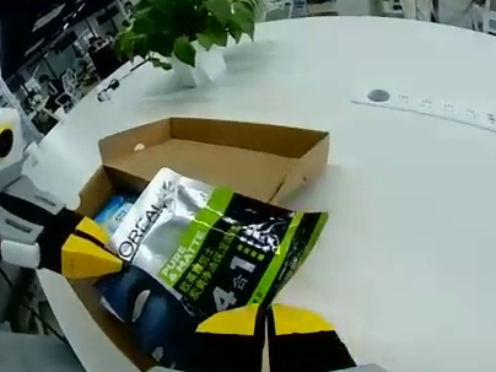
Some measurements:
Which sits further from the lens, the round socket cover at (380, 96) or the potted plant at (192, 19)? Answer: The potted plant
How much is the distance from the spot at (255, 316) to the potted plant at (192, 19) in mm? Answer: 604 mm
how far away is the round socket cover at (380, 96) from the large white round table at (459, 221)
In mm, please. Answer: 264 mm
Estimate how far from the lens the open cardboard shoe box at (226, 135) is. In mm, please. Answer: 389 mm
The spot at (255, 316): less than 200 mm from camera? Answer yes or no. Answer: Yes
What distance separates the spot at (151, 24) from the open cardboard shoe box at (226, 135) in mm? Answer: 338 mm
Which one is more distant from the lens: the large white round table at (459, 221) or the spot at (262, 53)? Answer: The spot at (262, 53)
